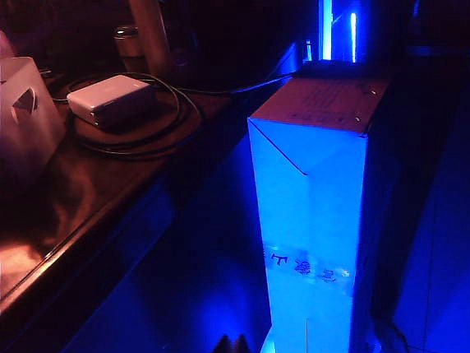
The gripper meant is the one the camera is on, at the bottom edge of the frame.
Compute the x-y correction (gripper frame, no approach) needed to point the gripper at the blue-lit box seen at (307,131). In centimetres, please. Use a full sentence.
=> To line the gripper up with the blue-lit box seen at (307,131) in its own frame, it should move 3.9 cm right and 4.3 cm down.
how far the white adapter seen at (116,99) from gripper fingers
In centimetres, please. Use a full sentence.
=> Right now, the white adapter seen at (116,99) is 40.0 cm from the gripper tips.
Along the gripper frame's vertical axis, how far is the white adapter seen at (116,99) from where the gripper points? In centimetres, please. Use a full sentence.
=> The up/down offset of the white adapter seen at (116,99) from the tool axis, in the tool frame, is 4.8 cm down.
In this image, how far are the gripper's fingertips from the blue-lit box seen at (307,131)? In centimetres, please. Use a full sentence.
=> Measured from the fingertips, the blue-lit box seen at (307,131) is 26.0 cm away.
